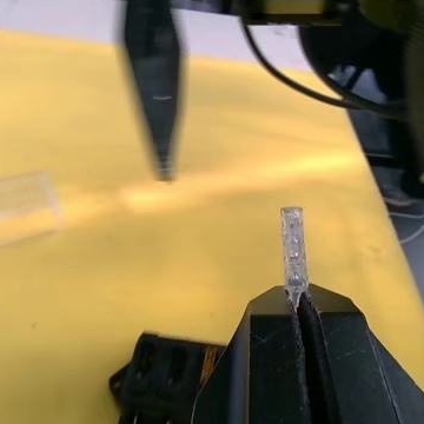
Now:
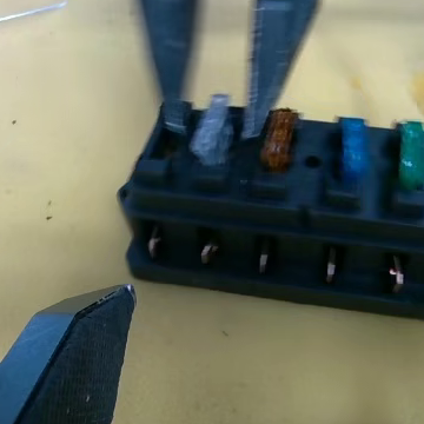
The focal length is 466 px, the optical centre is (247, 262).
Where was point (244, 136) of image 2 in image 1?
[187, 363]
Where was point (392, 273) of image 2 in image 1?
out of view
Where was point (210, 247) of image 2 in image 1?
out of view
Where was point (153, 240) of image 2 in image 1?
[132, 423]
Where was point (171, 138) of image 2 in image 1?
[145, 363]
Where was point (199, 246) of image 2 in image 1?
out of view
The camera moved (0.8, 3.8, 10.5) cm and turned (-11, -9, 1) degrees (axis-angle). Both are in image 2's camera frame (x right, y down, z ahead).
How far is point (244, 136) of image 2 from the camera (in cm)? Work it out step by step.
Same point in image 1: (187, 363)
Lens distortion: small
With the camera's turn undone = (187, 363) rotated by (11, 9, -1) degrees = (262, 272)
Disparity in y = 272 - 136 = 136 px
Pixels from centre = 272 - 262 = 10 px
Depth = (focal length * move down - pixels from centre * move ahead) / disparity = (466 * 3.8 - 10 * 10.5) / 136 = (1770.8 - 105) / 136 = 1665.8 / 136 = 12.2 cm
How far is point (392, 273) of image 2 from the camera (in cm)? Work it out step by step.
Same point in image 1: out of view, so can't triangulate
Depth by eye ~ 12.1 cm
